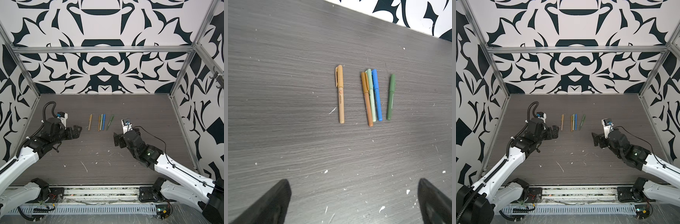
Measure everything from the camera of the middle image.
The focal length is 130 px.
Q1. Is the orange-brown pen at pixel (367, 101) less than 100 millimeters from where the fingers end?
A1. no

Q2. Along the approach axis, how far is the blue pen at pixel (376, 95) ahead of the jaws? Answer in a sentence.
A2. In the gripper's forward direction, the gap from the tips to the blue pen at pixel (376, 95) measures 263 millimeters.

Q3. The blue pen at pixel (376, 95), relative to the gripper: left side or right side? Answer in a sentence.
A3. To center on the blue pen at pixel (376, 95), the arm must translate right.

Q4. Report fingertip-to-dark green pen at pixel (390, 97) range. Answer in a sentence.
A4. From the fingertips, the distance to the dark green pen at pixel (390, 97) comes to 299 millimeters.

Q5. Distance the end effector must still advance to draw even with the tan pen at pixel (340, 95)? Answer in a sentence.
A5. Ignoring sideways offset, the tan pen at pixel (340, 95) is ahead of the fingertips along the approach axis by 224 millimeters.

